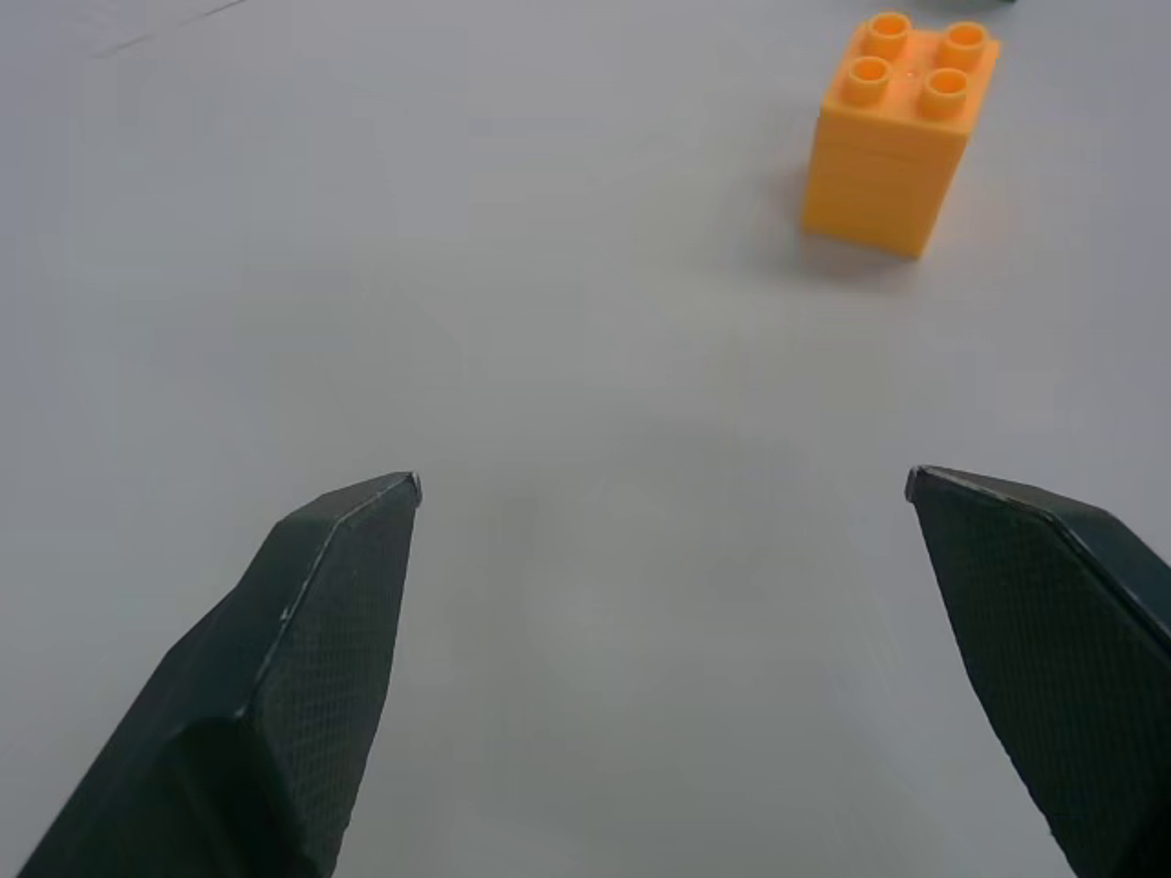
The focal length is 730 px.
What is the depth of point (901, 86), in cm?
15.0
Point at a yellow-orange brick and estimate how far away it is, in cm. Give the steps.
Position in the image: (906, 125)
Edges: (822, 105), (963, 152)
Span in the image = sqrt((963 - 822)**2 + (152 - 105)**2) = 149 px
Actual span ~ 3.0 cm
Distance = focal length * actual span / span in the image = 730 * 3.0 / 149 = 14.7 cm
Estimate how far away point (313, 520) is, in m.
0.073
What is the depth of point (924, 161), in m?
0.150
